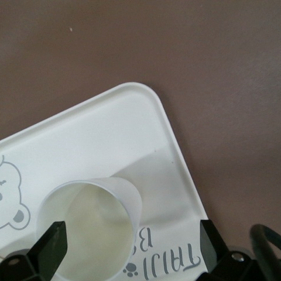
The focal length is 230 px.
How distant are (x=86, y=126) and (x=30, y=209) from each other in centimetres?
12.0

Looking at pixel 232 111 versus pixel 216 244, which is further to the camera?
pixel 232 111

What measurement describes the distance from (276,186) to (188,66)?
15.0 centimetres

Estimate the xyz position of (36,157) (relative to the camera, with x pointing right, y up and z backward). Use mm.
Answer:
(-121, -20, -265)

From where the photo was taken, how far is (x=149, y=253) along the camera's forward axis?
23.8cm

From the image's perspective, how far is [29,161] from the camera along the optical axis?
0.267 meters

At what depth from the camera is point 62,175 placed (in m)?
0.259

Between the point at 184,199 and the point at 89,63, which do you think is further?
the point at 89,63

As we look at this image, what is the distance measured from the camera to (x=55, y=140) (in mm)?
260

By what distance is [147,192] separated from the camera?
0.239 m

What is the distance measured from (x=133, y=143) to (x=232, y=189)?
112mm

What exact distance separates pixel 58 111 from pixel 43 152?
5.1 centimetres

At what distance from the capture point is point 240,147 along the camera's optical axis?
224mm

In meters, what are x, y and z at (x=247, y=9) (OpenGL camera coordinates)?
(0.108, 0.133, -0.225)

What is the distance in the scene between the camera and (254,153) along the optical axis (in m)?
0.222

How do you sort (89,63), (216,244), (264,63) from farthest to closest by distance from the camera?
(89,63)
(264,63)
(216,244)

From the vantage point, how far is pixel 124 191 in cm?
20.2

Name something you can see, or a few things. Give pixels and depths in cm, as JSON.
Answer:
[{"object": "tray", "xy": [106, 129], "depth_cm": 24.8}]
